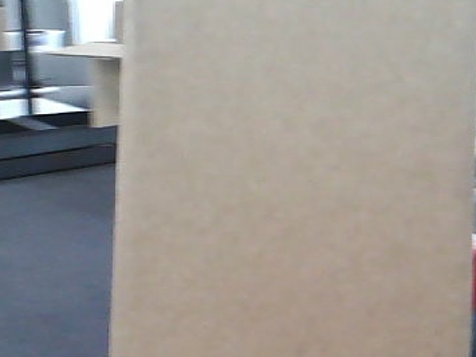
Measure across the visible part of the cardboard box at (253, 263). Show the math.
Physical size ≈ 5.0 cm
Opposite edges: (114, 258), (470, 272)
Size in the image = √((470 − 114)² + (272 − 258)²) = 356 px
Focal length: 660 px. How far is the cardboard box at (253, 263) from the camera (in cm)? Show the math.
Distance = focal length × physical size / size in the image = 660 × 5.0 / 356 = 9.3 cm
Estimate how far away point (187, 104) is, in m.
0.09
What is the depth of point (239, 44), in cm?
9.1
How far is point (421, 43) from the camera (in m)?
0.09
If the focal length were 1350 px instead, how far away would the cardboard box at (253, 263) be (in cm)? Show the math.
Distance = focal length × physical size / size in the image = 1350 × 5.0 / 356 = 19.0 cm
